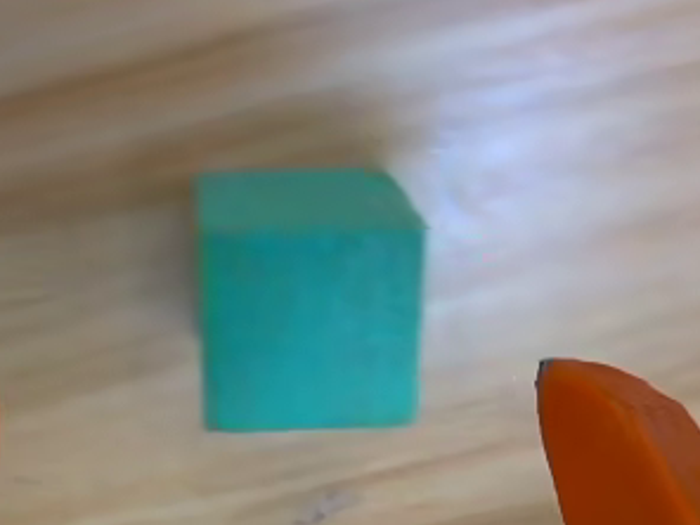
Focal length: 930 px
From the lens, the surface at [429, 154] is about 204 millimeters away.
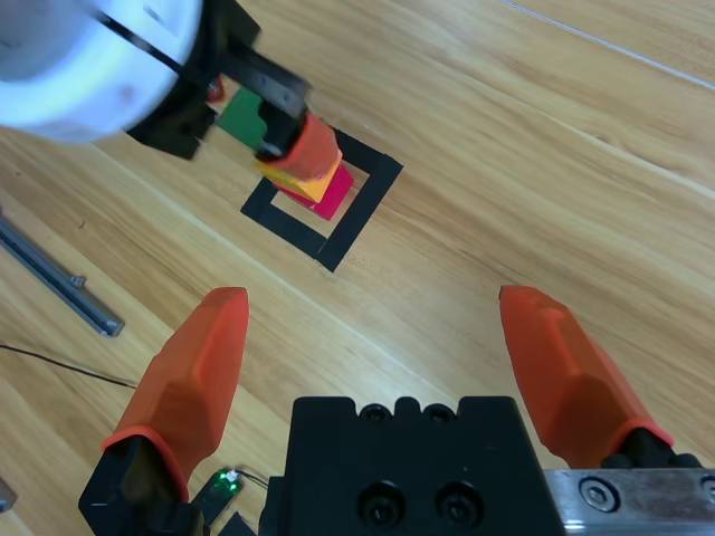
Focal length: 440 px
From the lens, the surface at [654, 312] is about 295 millimeters away.
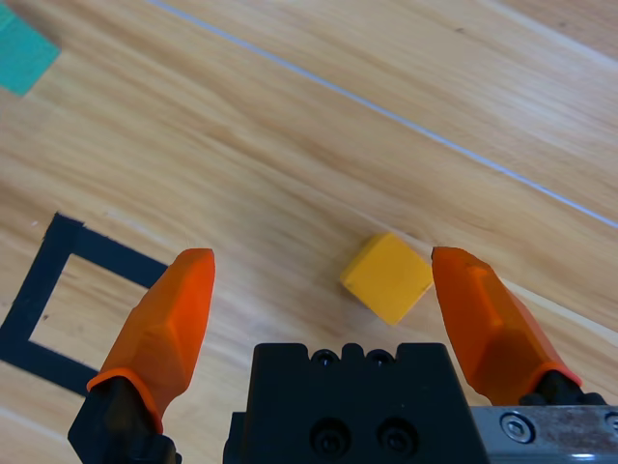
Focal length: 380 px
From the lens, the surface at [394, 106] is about 251 millimeters away.
